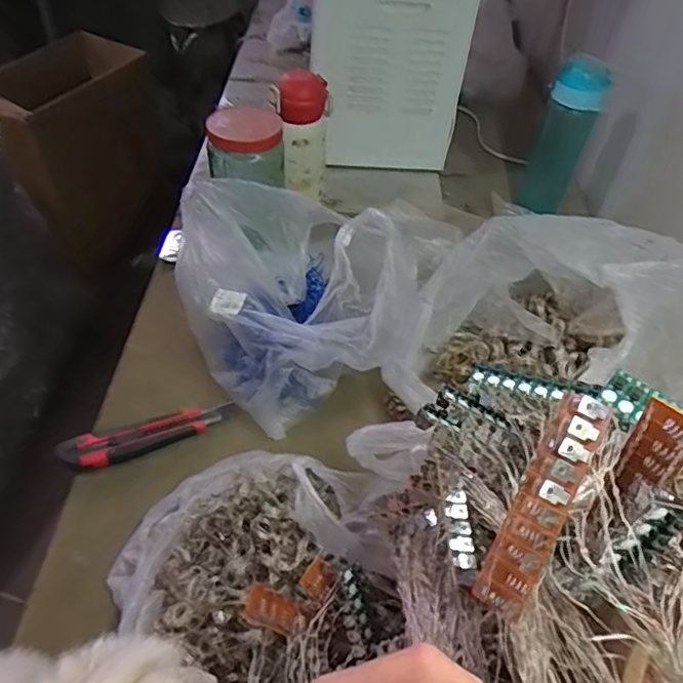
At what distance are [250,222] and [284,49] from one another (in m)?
0.728

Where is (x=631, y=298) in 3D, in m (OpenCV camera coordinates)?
(0.266, -0.039, 0.530)

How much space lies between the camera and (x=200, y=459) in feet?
1.938

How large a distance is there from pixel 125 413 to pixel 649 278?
1.907 ft

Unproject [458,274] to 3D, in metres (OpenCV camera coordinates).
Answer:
(0.138, -0.079, 0.681)

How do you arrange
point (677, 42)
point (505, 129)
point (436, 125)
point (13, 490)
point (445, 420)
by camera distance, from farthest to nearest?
point (13, 490) → point (505, 129) → point (436, 125) → point (677, 42) → point (445, 420)

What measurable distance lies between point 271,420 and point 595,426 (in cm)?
41.3

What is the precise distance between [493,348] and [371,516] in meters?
0.267

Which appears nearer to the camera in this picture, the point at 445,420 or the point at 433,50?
the point at 445,420

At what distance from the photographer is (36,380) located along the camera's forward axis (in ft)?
4.611

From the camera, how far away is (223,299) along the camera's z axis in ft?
2.015

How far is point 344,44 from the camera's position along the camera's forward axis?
81.0 cm

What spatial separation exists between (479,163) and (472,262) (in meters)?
0.385

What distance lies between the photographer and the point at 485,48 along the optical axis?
107.9 cm

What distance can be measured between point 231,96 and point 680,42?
2.500ft

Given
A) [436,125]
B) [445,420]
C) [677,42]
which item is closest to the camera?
[445,420]

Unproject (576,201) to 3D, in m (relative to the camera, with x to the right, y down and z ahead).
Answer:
(0.387, -0.230, 0.950)

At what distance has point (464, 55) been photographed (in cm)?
82.3

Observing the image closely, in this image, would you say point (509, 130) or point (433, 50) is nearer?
point (433, 50)

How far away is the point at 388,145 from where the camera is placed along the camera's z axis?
0.908 m

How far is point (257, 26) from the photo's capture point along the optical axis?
1293 millimetres

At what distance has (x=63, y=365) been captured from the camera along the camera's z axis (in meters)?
1.515

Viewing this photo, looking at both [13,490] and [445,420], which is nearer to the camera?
[445,420]
